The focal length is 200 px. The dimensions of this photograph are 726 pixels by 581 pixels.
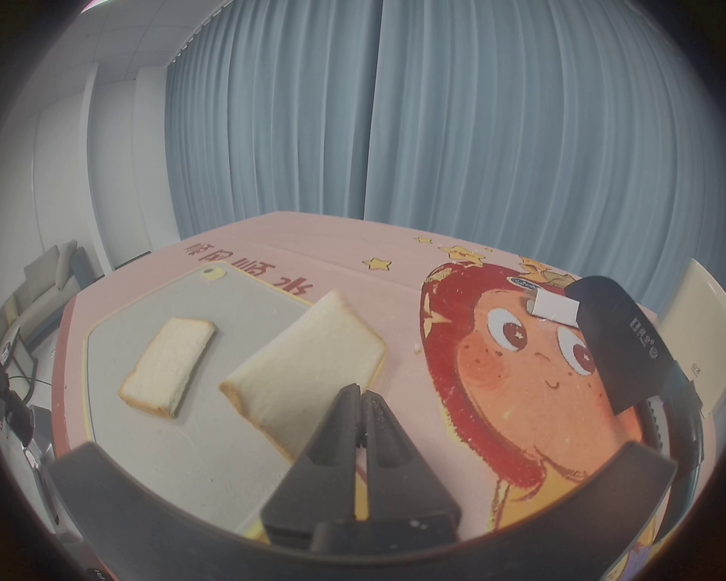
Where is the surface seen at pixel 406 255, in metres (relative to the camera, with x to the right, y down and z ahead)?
(0.065, -0.051, 0.281)

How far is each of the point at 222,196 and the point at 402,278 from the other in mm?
1895

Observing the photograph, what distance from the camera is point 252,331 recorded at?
0.133 metres

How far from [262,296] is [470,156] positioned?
2.944 ft

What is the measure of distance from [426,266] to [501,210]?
72.4 centimetres

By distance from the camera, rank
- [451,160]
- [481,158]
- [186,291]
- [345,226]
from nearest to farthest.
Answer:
[186,291] → [345,226] → [481,158] → [451,160]

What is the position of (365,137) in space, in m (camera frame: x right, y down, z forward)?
(0.013, -0.713, 0.774)

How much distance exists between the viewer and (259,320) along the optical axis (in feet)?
0.474

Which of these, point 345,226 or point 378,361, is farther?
point 345,226

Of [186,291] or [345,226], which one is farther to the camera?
[345,226]

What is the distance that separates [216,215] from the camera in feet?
5.002

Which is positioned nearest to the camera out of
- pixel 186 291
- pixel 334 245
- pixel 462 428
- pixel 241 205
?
pixel 462 428

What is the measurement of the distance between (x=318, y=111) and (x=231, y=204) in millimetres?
1071

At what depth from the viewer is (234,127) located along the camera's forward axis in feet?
3.328

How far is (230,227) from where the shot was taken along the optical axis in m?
0.397

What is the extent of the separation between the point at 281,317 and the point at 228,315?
4.9 cm

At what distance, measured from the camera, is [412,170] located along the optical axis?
2.524ft

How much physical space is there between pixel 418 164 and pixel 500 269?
0.698 meters

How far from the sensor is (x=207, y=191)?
4.729ft

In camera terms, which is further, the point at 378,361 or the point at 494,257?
the point at 494,257

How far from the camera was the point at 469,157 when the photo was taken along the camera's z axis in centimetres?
64.3

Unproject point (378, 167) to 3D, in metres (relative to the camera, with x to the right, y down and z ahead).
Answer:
(0.072, -0.558, 0.803)

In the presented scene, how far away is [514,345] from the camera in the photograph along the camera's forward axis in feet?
0.446
